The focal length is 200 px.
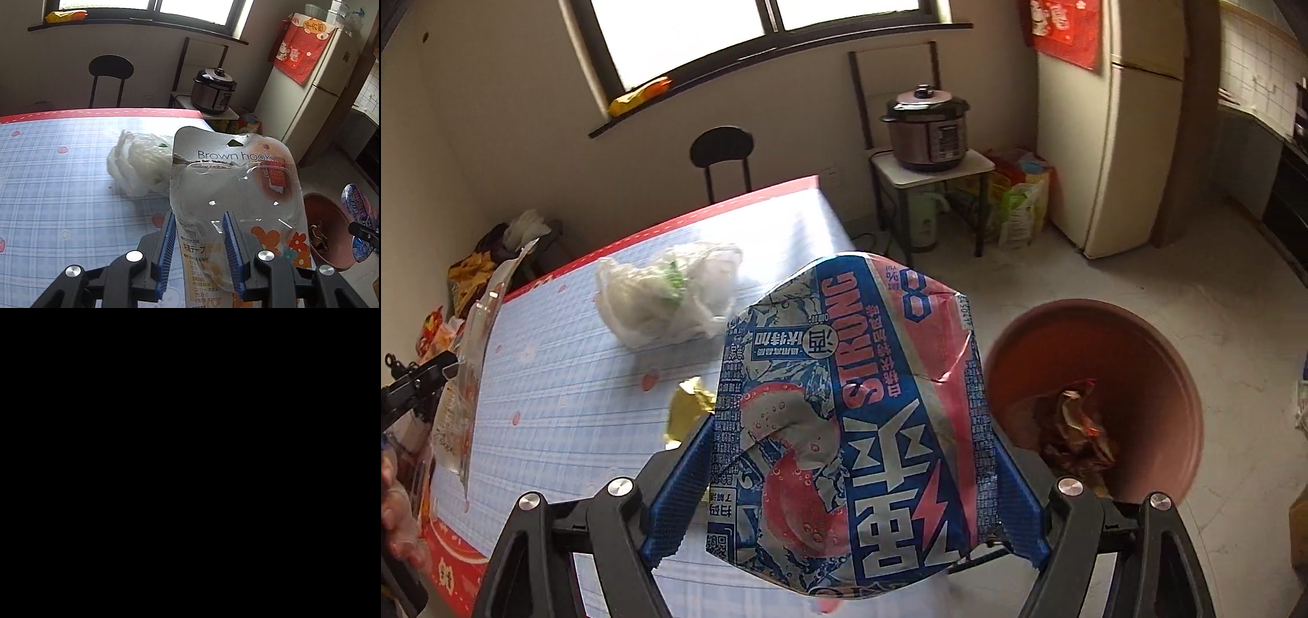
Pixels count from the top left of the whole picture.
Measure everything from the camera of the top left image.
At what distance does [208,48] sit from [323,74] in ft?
2.87

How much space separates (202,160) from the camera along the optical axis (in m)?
0.16

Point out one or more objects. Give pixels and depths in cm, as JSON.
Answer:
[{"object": "blue checked table", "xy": [33, 194], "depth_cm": 29.9}, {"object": "black chair", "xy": [111, 67], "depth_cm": 90.4}]

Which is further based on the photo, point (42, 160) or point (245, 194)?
point (42, 160)

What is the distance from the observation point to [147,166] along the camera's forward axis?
334 mm

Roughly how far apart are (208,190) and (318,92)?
1.54m

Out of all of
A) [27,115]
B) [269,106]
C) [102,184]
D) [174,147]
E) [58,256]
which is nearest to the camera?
[174,147]

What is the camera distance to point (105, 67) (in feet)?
2.96

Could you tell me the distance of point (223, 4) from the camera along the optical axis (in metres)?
1.33

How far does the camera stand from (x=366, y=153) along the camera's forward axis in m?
2.24

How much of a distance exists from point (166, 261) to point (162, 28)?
4.584ft

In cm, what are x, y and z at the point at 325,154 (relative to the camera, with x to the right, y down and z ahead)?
(190.0, -3.0, 240.6)

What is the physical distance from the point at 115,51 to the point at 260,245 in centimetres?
136.3

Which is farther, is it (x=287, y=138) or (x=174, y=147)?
(x=287, y=138)

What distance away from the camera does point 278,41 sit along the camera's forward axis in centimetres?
142.0

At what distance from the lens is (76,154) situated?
40.3 cm

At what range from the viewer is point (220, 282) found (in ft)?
0.38

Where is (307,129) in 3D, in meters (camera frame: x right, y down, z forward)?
(1.004, -0.228, 1.541)
